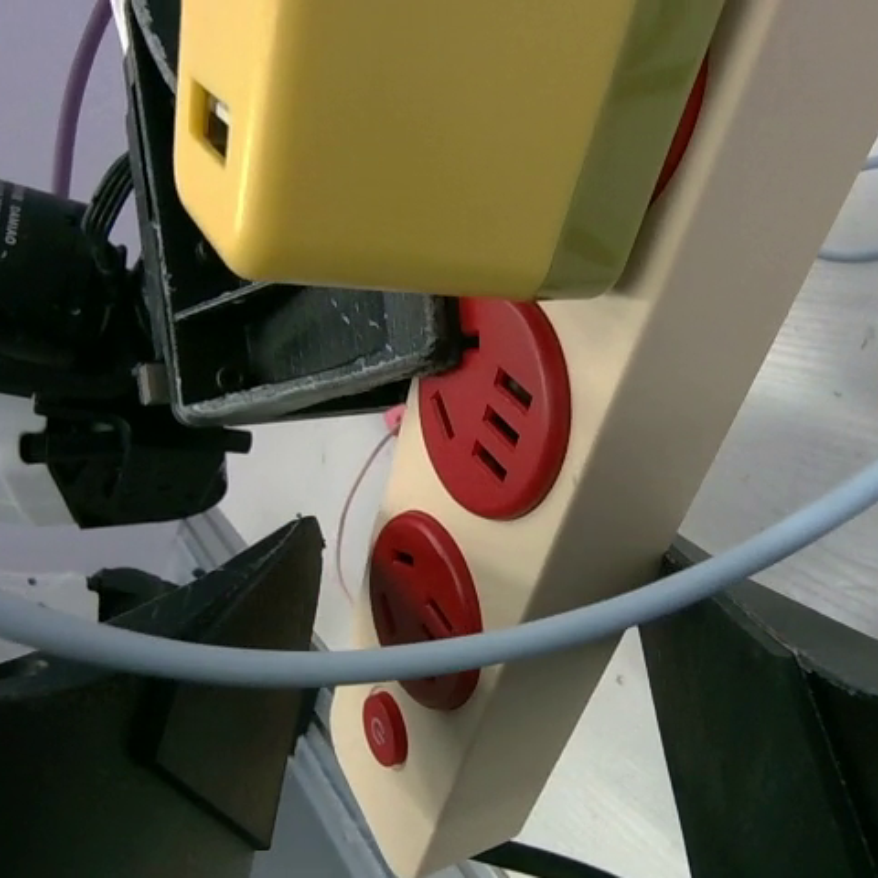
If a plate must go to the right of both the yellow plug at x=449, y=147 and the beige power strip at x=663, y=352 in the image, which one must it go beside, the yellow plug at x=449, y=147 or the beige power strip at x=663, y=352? The beige power strip.
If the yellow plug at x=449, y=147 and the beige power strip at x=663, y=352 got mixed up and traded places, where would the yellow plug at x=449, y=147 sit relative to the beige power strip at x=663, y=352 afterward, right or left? Right.
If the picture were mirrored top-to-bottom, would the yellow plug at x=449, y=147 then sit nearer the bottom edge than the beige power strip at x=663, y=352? Yes.
